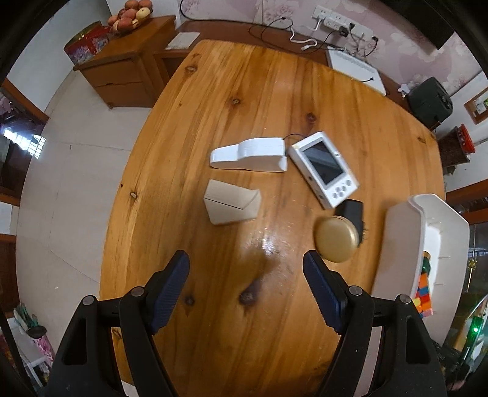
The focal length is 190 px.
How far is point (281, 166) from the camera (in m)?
0.21
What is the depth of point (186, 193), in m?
0.22
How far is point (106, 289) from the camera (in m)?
0.18
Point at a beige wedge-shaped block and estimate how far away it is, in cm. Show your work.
Pixel: (227, 203)
Edge pixels: (203, 199), (257, 212)
Apparent size = √((257 − 203)² + (212 − 199)²) = 56 px
True size ≈ 5.8 cm
Depth = focal length × true size ÷ apparent size = 190 × 5.8 ÷ 56 = 19.7 cm
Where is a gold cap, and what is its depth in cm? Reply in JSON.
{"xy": [336, 234], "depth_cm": 18.3}
